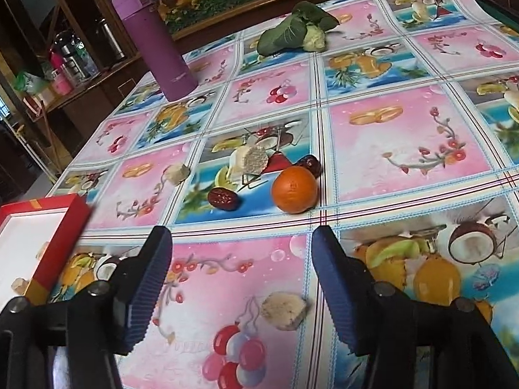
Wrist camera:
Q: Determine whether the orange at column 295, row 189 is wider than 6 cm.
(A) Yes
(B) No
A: B
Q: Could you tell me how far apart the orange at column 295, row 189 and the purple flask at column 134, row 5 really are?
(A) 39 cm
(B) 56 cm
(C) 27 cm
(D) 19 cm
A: A
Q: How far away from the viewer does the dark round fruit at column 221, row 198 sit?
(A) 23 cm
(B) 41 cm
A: A
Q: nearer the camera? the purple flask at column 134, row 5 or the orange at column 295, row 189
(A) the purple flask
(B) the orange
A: B
